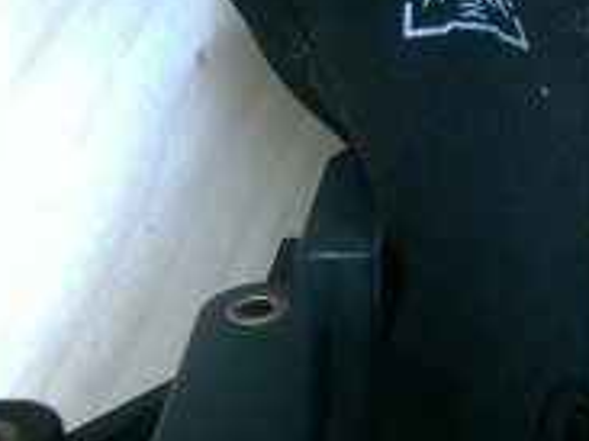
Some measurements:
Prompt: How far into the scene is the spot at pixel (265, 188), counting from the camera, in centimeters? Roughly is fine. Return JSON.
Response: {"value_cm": 15}

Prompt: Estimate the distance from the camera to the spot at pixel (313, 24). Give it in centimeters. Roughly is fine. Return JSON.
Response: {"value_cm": 9}

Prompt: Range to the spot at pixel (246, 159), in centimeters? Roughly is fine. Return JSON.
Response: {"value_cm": 16}

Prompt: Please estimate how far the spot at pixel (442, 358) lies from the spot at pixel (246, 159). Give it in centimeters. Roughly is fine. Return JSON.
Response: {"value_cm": 9}

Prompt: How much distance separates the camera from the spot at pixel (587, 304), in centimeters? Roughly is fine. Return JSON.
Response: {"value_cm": 8}

